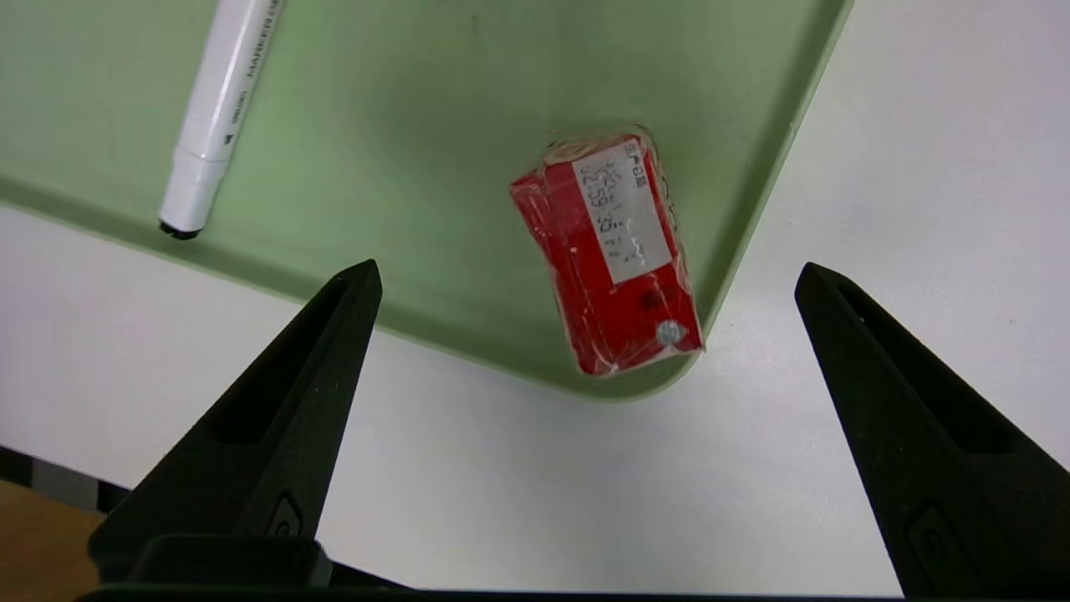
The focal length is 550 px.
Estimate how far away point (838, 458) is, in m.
0.212
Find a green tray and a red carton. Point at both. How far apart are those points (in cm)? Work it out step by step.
Green tray: at (418, 93), depth ~ 19.2 cm
Red carton: at (592, 195), depth ~ 10.5 cm
Offset in the image plane ~ 7.6 cm
Depth offset = 19.2 - 10.5 = 8.7 cm
Total distance = sqrt(offset in the image plane**2 + depth offset**2) = sqrt(7.6**2 + 8.7**2) = 11.6 cm
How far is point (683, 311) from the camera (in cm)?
11.1
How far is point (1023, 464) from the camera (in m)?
0.075
